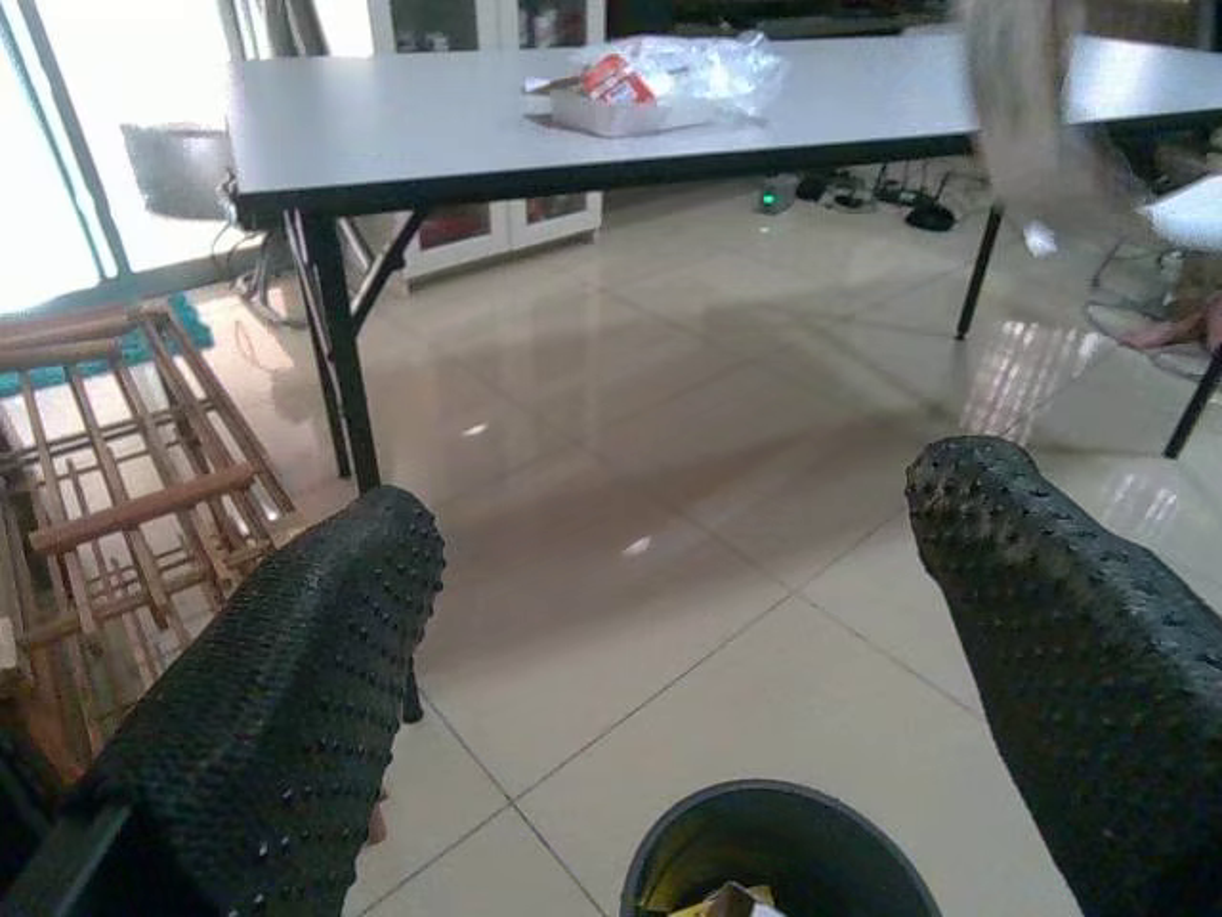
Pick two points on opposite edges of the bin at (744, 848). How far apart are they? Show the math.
Real size ~ 22.1 cm
Opposite edges: (636, 848), (900, 848)
Apparent size = 900 - 636 = 264 px
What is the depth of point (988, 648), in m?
0.082
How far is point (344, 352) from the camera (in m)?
0.723
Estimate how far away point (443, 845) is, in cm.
90.0
